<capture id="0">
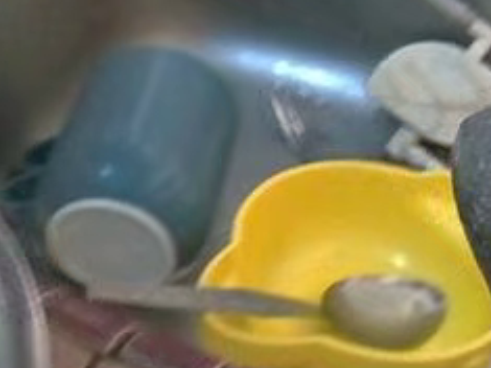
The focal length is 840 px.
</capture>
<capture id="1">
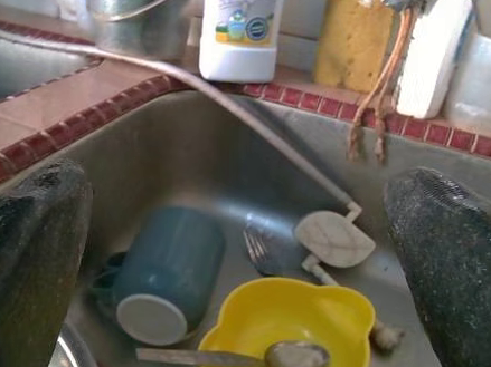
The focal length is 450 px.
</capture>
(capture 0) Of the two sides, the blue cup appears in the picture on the left.
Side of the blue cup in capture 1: left.
